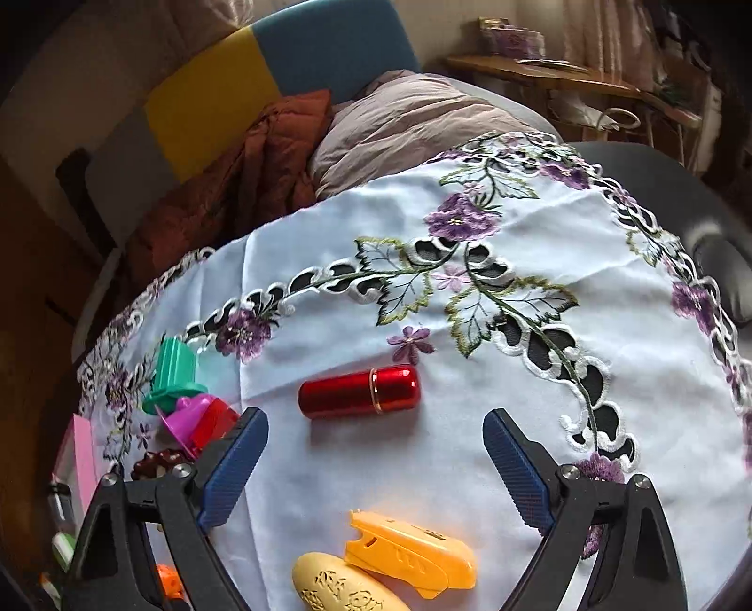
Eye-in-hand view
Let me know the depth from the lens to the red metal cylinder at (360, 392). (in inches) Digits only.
6.0
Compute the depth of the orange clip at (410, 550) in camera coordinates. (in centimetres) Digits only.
10.2
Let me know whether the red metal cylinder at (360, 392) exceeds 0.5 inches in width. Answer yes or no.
yes
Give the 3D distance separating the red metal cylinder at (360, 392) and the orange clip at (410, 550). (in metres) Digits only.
0.087
